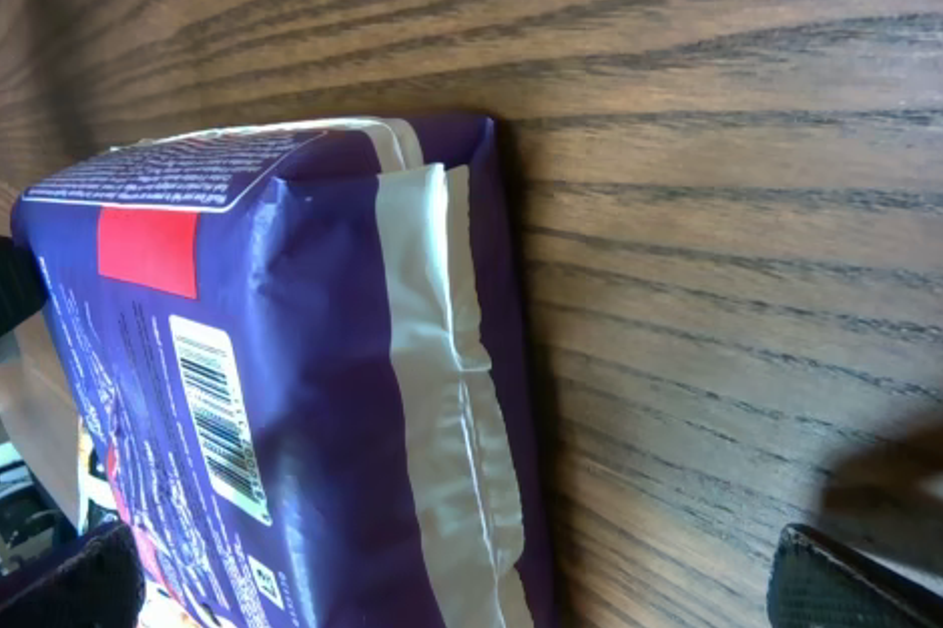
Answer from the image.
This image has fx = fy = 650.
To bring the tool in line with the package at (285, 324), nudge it left.
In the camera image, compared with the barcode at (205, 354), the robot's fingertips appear lower.
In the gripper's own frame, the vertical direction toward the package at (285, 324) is up.
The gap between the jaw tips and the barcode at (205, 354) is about 5 centimeters.
